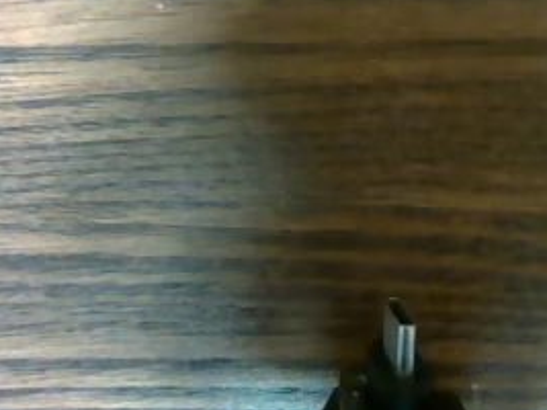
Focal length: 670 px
the surface at (85,220) depth value:
0.097 meters
the surface at (119,121) observed depth:
0.092 meters
the surface at (408,195) camera distance:
0.086 meters
depth of the surface at (82,183):
0.096 meters
the surface at (212,95) camera depth:
0.088 meters
